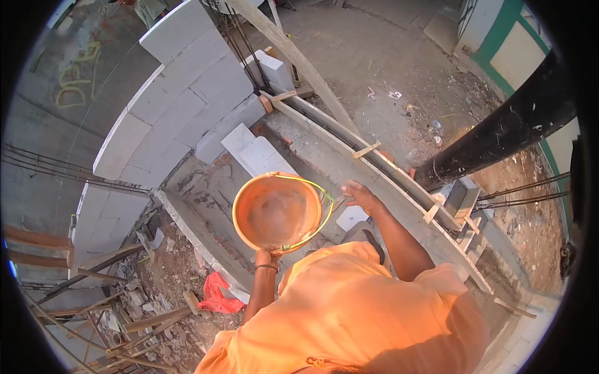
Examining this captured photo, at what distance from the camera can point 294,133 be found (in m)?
1.279

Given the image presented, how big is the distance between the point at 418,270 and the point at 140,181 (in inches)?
61.30

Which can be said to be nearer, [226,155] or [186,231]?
[186,231]

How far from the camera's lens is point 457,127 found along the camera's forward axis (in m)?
1.173

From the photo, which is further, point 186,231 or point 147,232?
point 147,232

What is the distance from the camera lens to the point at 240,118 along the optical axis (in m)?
1.236

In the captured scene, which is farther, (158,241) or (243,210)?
(158,241)

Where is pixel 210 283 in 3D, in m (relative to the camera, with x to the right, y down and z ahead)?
(-0.561, 0.683, 1.089)

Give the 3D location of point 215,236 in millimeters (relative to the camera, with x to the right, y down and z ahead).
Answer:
(-569, 396, 1298)

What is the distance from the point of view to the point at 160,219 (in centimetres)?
128.0

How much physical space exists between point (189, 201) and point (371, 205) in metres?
1.427

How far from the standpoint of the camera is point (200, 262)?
3.673ft

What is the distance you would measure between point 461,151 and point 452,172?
0.183 meters

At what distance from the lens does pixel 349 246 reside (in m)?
0.559

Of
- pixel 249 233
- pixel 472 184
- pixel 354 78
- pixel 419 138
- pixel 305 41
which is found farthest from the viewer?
pixel 305 41

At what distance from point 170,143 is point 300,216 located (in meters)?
0.921

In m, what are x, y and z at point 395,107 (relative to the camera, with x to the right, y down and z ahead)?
(0.859, -0.632, 1.347)

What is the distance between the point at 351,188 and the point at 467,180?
1.164 m

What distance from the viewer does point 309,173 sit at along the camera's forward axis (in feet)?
4.816

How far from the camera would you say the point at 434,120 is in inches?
47.98

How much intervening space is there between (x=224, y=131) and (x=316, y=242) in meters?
0.988

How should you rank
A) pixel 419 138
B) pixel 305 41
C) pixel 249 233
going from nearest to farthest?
pixel 249 233 → pixel 419 138 → pixel 305 41

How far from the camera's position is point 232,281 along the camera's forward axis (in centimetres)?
100.4
